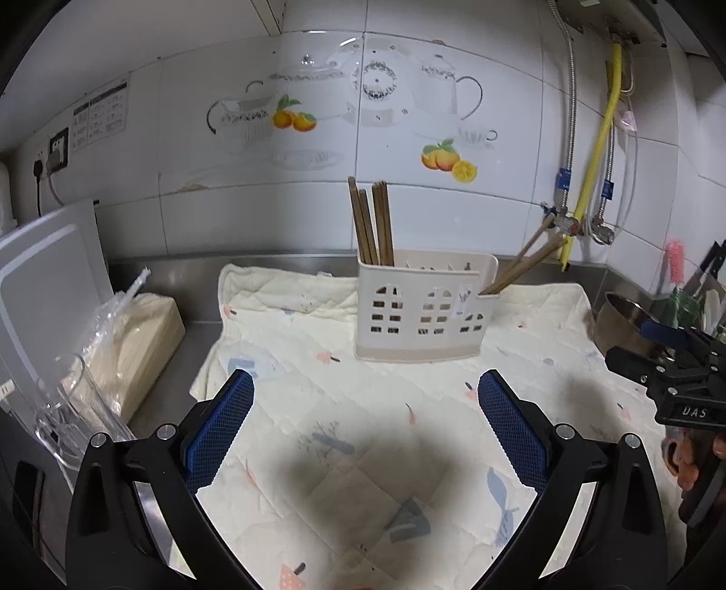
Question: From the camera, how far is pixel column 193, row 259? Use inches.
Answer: 15.1 inches

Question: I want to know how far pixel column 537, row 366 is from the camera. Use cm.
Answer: 36.9 centimeters

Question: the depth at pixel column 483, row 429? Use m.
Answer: 0.276 meters

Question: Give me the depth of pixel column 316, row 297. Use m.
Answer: 0.416 meters

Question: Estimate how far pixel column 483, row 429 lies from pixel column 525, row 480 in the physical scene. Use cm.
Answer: 25.2 centimeters

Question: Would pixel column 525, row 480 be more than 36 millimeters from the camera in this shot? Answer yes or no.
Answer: yes

